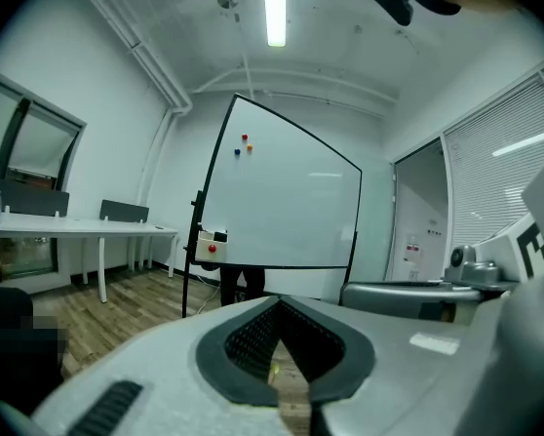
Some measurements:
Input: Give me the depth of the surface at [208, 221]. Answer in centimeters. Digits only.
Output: 63.0
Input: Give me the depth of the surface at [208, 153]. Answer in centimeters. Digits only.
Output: 217.2
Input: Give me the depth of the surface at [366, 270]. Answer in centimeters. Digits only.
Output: 172.0
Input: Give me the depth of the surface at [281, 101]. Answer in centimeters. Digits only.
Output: 216.6
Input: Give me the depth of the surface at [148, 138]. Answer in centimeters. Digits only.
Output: 173.3
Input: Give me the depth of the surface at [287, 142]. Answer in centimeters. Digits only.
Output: 81.7
